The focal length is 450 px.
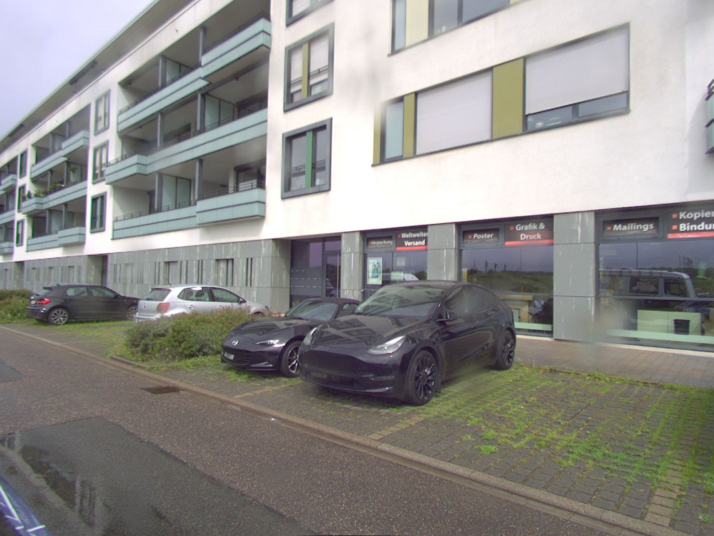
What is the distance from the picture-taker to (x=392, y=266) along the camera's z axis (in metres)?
17.4

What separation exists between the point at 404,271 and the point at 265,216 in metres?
7.04

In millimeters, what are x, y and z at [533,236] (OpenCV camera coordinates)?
(4612, -806, 11644)

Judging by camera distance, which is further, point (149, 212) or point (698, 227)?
point (149, 212)

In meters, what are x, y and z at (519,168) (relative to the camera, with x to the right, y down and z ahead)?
(4.26, -2.54, 11.69)

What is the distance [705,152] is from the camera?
919 centimetres

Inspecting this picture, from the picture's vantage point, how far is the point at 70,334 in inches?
496

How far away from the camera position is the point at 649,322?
33.2 feet

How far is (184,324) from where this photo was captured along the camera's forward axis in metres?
8.76

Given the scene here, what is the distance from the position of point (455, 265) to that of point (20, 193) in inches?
2043

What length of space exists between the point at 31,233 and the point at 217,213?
117ft

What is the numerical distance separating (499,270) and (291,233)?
313 inches

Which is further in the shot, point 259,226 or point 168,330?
point 259,226

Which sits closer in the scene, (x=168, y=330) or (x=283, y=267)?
(x=168, y=330)

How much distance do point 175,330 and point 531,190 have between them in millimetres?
9051

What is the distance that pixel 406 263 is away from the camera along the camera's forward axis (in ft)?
48.7

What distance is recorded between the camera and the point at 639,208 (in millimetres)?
10084

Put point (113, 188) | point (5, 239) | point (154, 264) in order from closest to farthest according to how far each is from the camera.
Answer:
1. point (154, 264)
2. point (113, 188)
3. point (5, 239)

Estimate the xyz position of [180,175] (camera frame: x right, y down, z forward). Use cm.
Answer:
(-1064, -542, 2668)

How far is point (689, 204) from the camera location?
31.2 ft

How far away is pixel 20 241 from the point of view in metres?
45.6

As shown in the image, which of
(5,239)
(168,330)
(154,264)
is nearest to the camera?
(168,330)

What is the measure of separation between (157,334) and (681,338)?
11.0 meters
